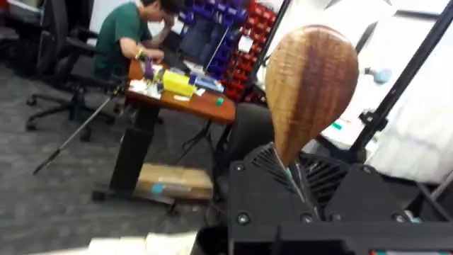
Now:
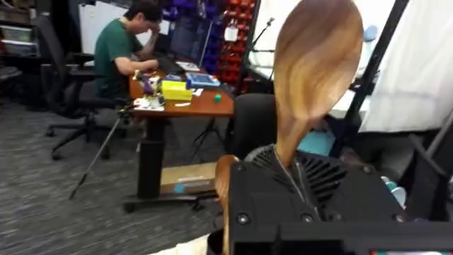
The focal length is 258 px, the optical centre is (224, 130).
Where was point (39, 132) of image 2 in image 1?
[20, 99]
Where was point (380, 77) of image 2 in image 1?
[393, 116]
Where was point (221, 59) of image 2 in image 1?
[227, 73]
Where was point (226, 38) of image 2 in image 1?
[239, 48]
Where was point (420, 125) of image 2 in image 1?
[422, 175]
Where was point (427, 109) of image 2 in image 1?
[431, 160]
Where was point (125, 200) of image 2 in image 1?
[95, 188]
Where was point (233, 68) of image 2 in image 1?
[238, 83]
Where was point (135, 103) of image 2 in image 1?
[131, 83]
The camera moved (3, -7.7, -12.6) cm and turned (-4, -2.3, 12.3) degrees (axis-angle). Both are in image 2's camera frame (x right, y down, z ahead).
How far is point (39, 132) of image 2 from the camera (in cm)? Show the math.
Same point in image 1: (20, 99)
Lens distortion: small
With the camera's turn undone = (20, 99) rotated by (4, 2.3, -12.3) degrees = (32, 124)
Parallax in y = 124 - 132 = -8 px, too small to triangulate
Depth ≈ 236.4 cm
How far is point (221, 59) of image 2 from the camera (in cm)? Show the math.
Same point in image 1: (227, 73)
Lens distortion: small
With the camera's turn undone = (227, 73) rotated by (4, 2.3, -12.3) degrees = (223, 53)
Parallax in y = 53 - 59 = -6 px, too small to triangulate
Depth ≈ 382.6 cm
